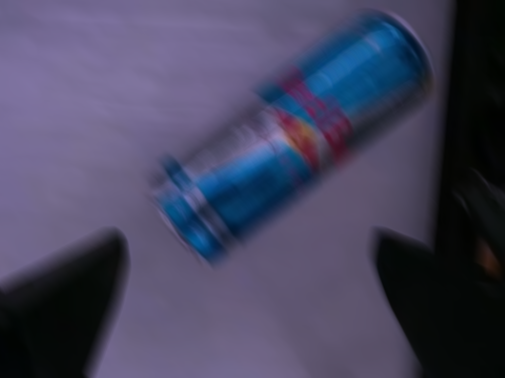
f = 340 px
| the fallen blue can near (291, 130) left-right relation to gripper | right |
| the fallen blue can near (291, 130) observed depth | 14.2cm |
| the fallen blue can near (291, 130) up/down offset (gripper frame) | 2.8cm up |
